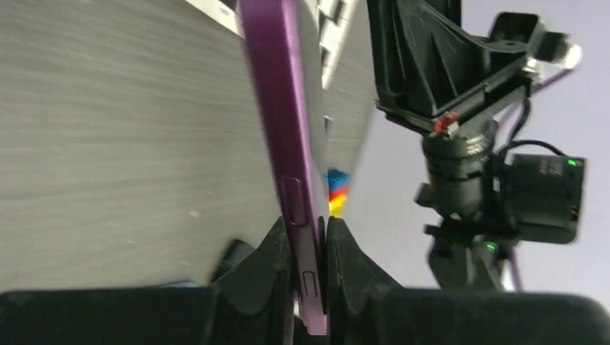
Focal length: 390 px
Let me know the depth of the spot at (603,52). Answer in a sentence.
Answer:
Looking through the camera, the spot at (603,52) is about 70.1 centimetres away.
I'd like the distance from the camera to the spot at (486,46). Answer in a sentence.
Answer:
The scene depth at the spot at (486,46) is 26.8 centimetres.
Judging by depth only, is the spot at (77,141) nearer to the viewer than the spot at (599,13)? (yes/no)
Answer:
Yes.
the depth at the spot at (162,146)? Answer in a sentence.
Answer:
Along the camera's viewing axis, the spot at (162,146) is 36.4 centimetres out.
Length of the straight line joining the spot at (599,13) and the spot at (486,46)? Answer in a sentence.
Answer:
Going straight from the spot at (599,13) to the spot at (486,46) covers 63.5 centimetres.
The spot at (335,113) is it farther from camera than the spot at (229,111)? (yes/no)
Answer:
Yes.
If you measured straight from the spot at (162,146) to the spot at (603,52) with a ruler, what would you get? Answer in a sentence.
Answer:
A string stretched from the spot at (162,146) to the spot at (603,52) would measure 78.7 centimetres.
